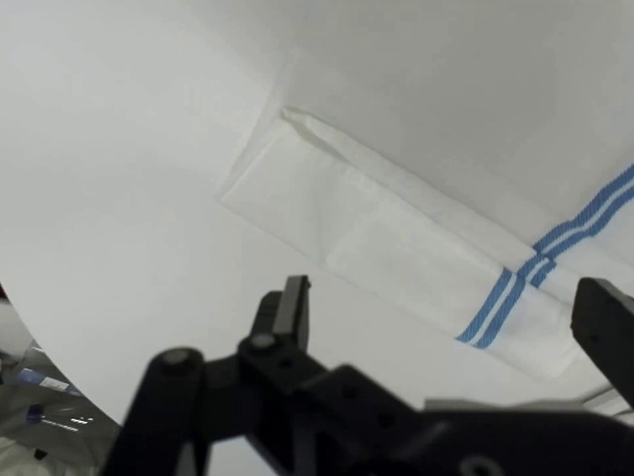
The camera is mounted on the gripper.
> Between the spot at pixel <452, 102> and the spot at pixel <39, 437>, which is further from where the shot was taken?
The spot at pixel <39, 437>
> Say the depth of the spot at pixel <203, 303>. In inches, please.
Around 19.9 inches
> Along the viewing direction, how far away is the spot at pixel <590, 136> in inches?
Around 13.2 inches
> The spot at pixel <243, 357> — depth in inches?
Around 4.4 inches
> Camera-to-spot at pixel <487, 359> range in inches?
Around 19.7 inches
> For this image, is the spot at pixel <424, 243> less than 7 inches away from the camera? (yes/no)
No
